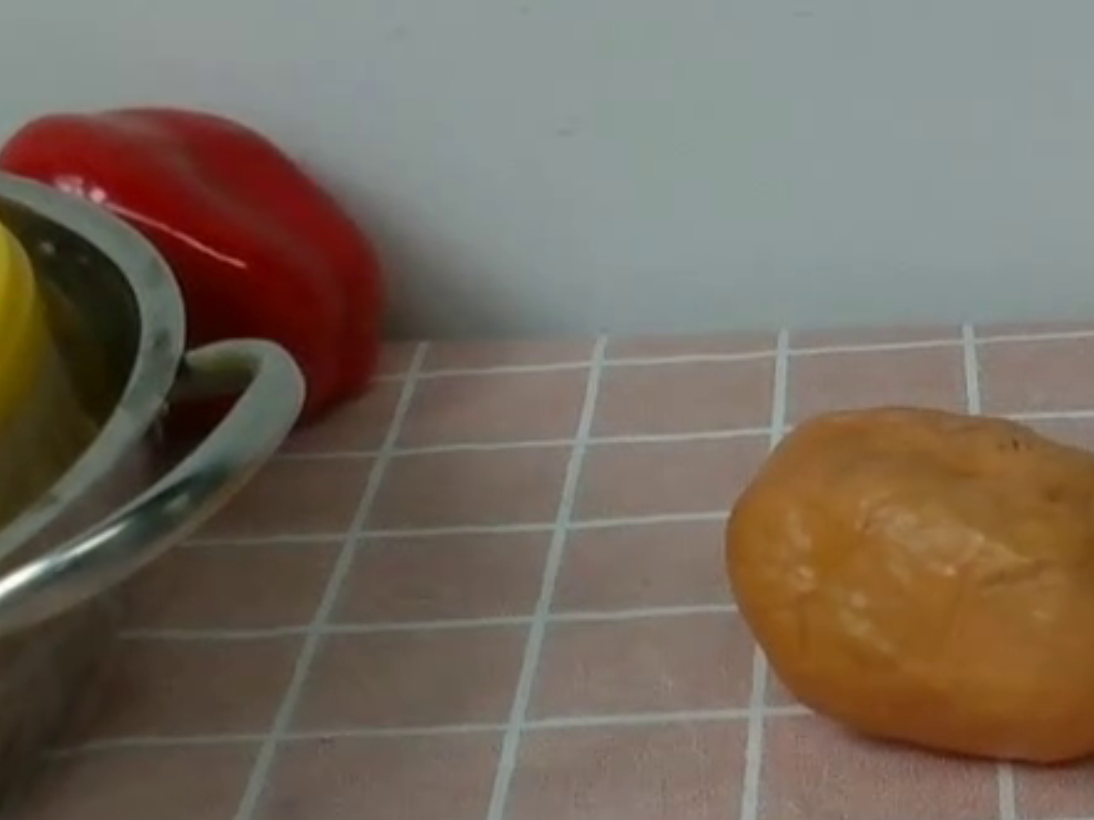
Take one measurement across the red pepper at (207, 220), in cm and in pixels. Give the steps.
Physical size ≈ 8.7 cm
Endpoints: (90, 115), (373, 369)
Apparent size = √((373 − 90)² + (369 − 115)²) = 380 px
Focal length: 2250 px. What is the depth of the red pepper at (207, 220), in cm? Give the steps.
Depth = focal length × physical size / apparent size = 2250 × 8.7 / 380 = 51.5 cm
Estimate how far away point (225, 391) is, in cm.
42.8
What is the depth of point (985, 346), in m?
0.568
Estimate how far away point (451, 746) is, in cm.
43.8
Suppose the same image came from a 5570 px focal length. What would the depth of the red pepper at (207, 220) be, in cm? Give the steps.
Depth = focal length × physical size / apparent size = 5570 × 8.7 / 380 = 127.5 cm
